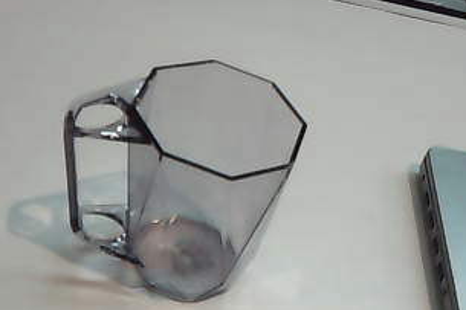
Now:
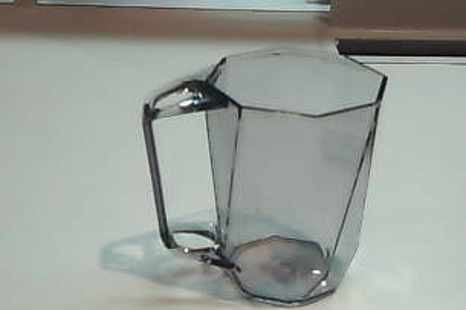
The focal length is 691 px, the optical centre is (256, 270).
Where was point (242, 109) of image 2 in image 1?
[163, 155]
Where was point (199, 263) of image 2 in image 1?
[106, 239]
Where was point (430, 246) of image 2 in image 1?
[321, 247]
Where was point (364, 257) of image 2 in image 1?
[261, 252]
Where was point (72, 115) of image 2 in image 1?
out of view
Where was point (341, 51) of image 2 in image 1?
out of view
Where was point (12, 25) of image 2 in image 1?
out of view
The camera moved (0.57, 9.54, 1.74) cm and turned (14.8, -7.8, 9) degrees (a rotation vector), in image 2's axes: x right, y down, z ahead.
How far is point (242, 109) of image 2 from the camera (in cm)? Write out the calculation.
Same point in image 1: (163, 155)
Lens distortion: small
Corrected for the turn = (163, 155) rotated by (-14.8, 7.8, -9) degrees = (256, 343)
Shift in y = 343 - 109 = 234 px
Pixels from centre = 343 - 270 = 73 px
Depth = (focal length × move down - pixels from centre × move ahead) / shift = (691 × 9.54 - 73 × 1.74) / 234 = (6592.14 - 127.02) / 234 = 6465.12 / 234 = 27.6 cm
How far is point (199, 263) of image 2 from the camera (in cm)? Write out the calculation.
Same point in image 1: (106, 239)
Lens distortion: small
Corrected for the turn = (106, 239) rotated by (-14.8, 7.8, -9) degrees = (211, 435)
Shift in y = 435 - 263 = 172 px
Pixels from centre = 435 - 270 = 165 px
Depth = (focal length × move down - pixels from centre × move ahead) / shift = (691 × 9.54 - 165 × 1.74) / 172 = (6592.14 - 287.1) / 172 = 6305.04 / 172 = 36.7 cm
